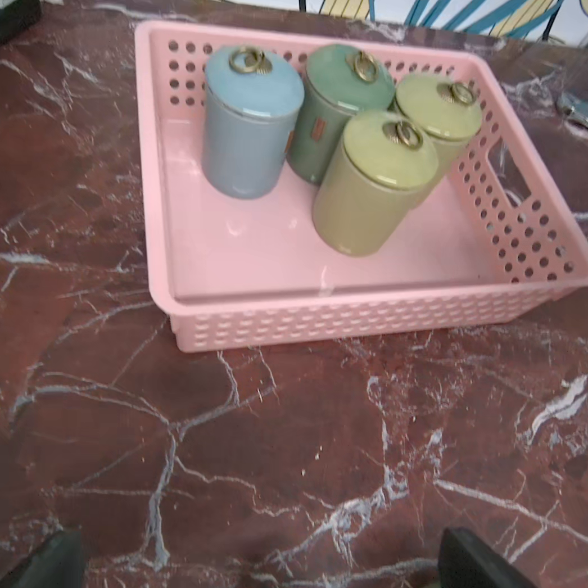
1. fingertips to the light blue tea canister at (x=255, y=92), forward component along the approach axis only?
approximately 26.8 centimeters
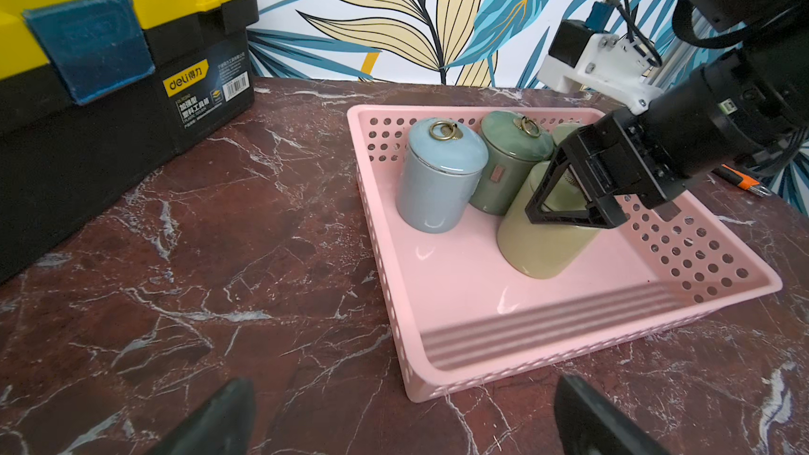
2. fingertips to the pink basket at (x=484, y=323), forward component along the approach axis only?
approximately 15.0 centimeters
